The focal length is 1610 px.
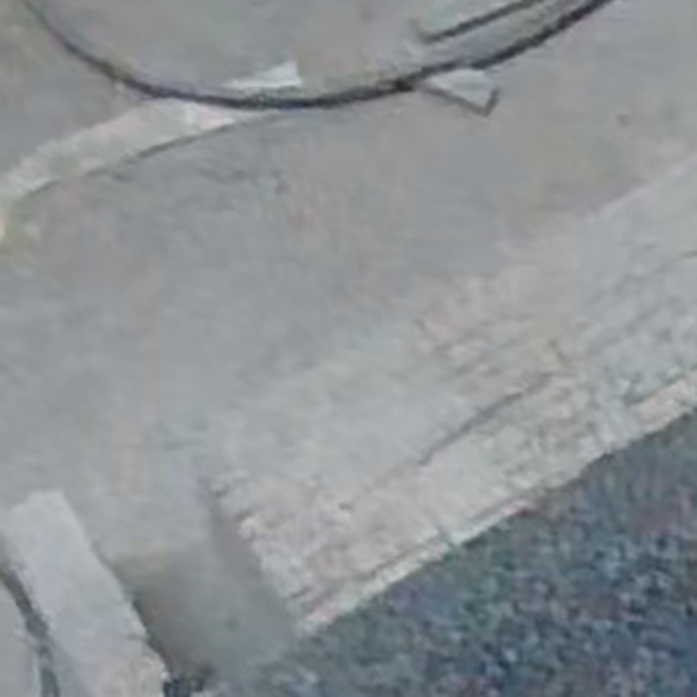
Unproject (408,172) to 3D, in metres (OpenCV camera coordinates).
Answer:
(0.030, -0.090, 0.846)

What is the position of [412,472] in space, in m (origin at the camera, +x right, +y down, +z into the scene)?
(0.026, 0.050, 0.655)

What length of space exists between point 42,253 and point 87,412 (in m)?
0.089

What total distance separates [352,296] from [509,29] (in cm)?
17.2

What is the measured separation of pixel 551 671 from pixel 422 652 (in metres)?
0.048

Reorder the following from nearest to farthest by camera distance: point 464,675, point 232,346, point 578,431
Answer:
1. point 464,675
2. point 578,431
3. point 232,346

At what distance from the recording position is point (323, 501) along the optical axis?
646 millimetres

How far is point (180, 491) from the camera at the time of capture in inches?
30.38

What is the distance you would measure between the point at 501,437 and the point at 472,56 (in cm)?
28.0

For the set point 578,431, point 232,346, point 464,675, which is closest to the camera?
point 464,675

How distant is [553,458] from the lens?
65.9cm

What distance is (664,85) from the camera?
2.858ft

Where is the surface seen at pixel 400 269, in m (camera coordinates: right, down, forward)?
(0.026, -0.040, 0.831)

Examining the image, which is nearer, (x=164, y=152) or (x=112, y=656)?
(x=112, y=656)

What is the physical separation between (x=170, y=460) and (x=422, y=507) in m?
0.176

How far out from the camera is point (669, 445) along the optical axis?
64.1 cm

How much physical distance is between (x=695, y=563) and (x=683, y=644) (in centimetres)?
3.2

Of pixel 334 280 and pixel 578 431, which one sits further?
pixel 334 280

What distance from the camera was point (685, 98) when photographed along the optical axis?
87.0cm

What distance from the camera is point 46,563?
2.114 feet

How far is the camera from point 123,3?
0.856m

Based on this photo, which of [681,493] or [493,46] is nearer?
[681,493]

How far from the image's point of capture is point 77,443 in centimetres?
77.9
